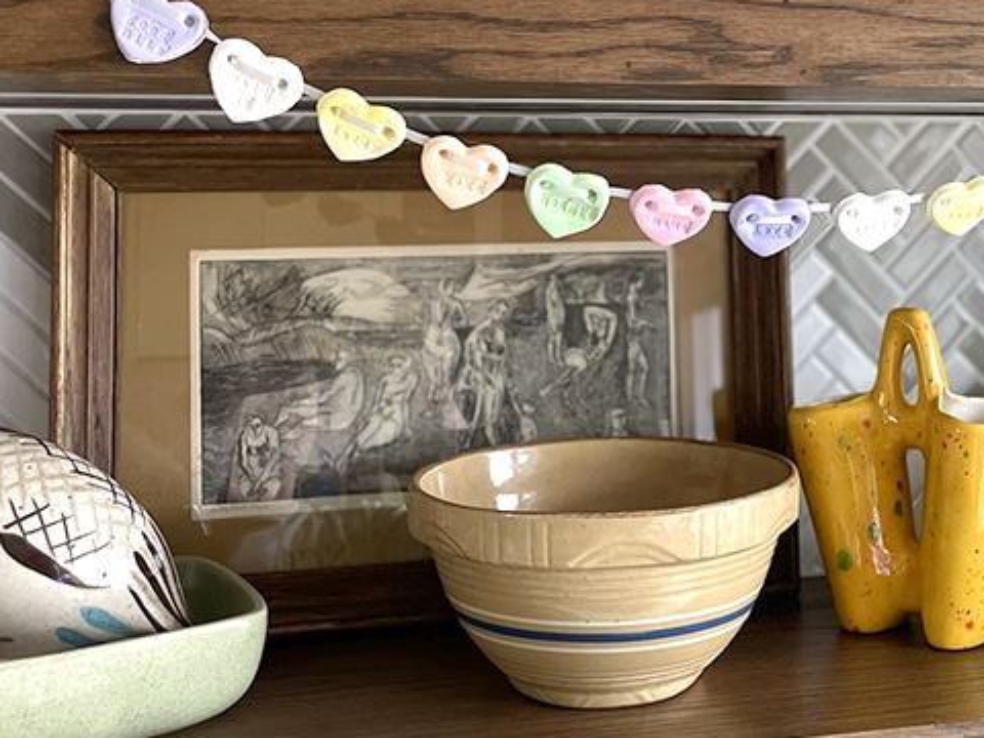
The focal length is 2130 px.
Prompt: What distance is the ceramic quail figurine at (13, 509) from the camera at? Tell me briefly.
Response: Looks like 106.0 centimetres.

Prompt: What distance separates the yellow ceramic vase at (954, 495) from the ceramic quail figurine at (13, 509)? Tell me briefly.
Response: I'd say 50.1 centimetres.

Prompt: Could you estimate how far the yellow ceramic vase is from the camera? Tell me briefly.
Response: Roughly 119.6 centimetres from the viewpoint.

